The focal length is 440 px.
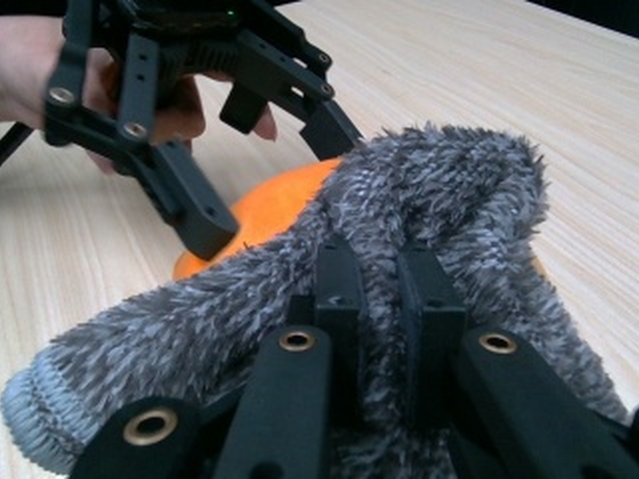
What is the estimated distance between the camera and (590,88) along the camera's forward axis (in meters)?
0.373

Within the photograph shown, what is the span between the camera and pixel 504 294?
8.9cm

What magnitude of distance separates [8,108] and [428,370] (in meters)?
0.284

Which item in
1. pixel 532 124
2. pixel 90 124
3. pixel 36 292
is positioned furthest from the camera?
pixel 532 124

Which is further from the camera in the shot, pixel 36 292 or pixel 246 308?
pixel 36 292

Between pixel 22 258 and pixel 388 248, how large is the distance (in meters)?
0.261

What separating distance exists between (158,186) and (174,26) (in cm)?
7.5

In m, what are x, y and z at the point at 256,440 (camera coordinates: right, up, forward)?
(-0.007, -0.023, 0.049)

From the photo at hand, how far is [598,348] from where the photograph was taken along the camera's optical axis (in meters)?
0.203

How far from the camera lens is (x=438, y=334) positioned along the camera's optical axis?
70 mm

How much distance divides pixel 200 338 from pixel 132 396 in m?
0.015

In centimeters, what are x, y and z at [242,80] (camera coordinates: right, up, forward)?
(-3.5, 7.4, 20.1)

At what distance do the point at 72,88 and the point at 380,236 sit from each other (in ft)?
0.408

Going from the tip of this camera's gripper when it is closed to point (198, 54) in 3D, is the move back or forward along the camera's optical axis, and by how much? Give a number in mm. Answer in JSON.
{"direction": "forward", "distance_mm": 80}

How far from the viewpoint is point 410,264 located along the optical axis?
0.084 m

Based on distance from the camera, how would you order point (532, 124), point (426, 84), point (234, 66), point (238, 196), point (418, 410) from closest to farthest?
point (418, 410)
point (234, 66)
point (238, 196)
point (532, 124)
point (426, 84)

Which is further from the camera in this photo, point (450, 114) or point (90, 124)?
point (450, 114)

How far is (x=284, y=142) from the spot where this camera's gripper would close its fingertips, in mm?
242

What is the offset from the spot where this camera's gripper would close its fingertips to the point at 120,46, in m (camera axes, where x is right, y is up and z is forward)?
(-0.091, 0.085, 0.064)

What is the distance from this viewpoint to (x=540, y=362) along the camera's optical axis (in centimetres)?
6.2

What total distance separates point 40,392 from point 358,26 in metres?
0.507

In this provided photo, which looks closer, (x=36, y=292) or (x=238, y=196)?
(x=36, y=292)

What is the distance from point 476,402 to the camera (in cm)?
6.0

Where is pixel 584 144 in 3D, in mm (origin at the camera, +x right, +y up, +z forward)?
(196, 70, 316)

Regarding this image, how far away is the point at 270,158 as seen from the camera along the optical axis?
32.4cm

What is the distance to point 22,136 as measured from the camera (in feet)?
0.989

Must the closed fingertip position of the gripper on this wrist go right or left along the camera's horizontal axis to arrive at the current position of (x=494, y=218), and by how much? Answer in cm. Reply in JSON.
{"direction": "right", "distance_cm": 2.6}
